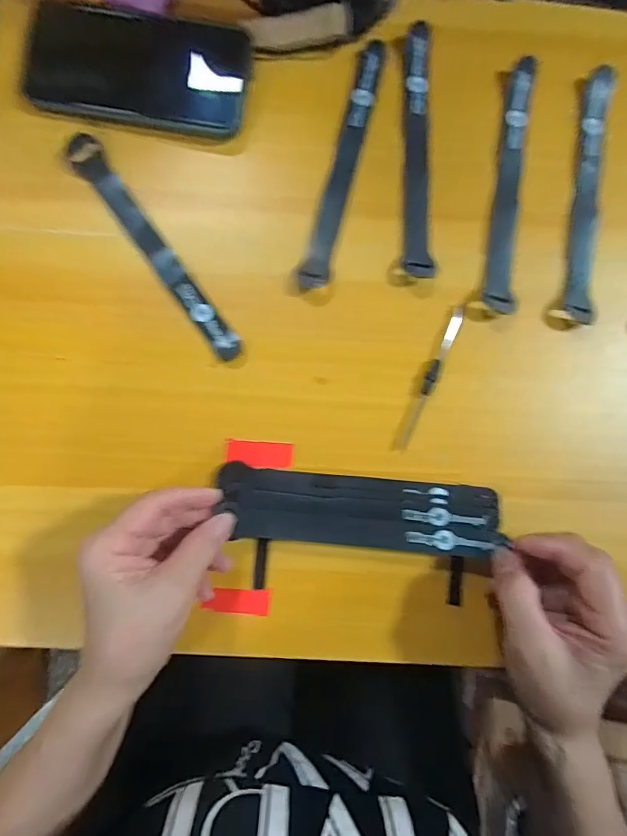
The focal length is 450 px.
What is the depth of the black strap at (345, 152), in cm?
33.9
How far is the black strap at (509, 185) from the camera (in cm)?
33.5
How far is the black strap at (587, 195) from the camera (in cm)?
33.7
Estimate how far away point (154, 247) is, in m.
0.326
